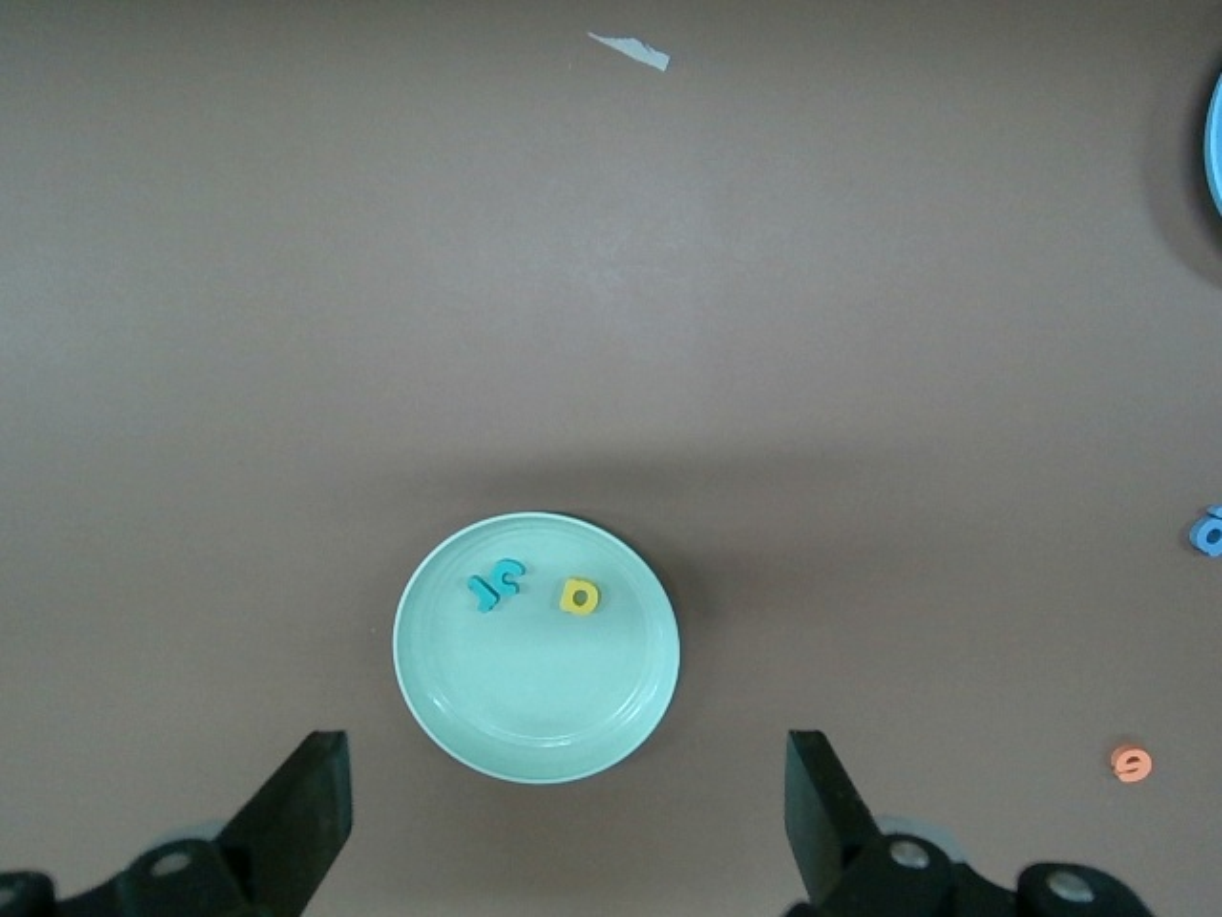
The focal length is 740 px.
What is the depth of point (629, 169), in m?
0.481
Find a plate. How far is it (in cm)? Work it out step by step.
Position in the image: (537, 692)
Endpoints: (394, 647), (678, 647)
Span in pixels = 678 - 394 = 284 px
Physical span ≈ 19.7 cm
Distance from the camera = focal length × physical span / span in pixels = 740 × 19.7 / 284 = 51.3 cm
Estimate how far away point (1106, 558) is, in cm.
51.6
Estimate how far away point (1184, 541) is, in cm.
51.3
